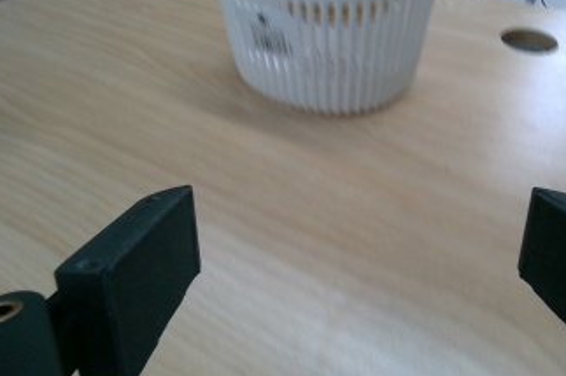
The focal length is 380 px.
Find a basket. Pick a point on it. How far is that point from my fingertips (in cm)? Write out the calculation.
Where the fingertips would meet: pixel (355, 205), depth ≈ 11.2 cm
Basket: pixel (326, 41), depth ≈ 23.5 cm
Forward = object depth - fingertip depth = 23.5 - 11.2 = 12.3 cm
Right of the fingertips ≈ -0.8 cm
Down from the fingertips ≈ -9.5 cm
Straight-line distance = √(forward² + right² + down²) = √(12.3² + (-0.8)² + (-9.5)²) = 15.6 cm
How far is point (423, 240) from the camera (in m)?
0.203
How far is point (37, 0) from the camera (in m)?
0.432
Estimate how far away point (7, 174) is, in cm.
24.3
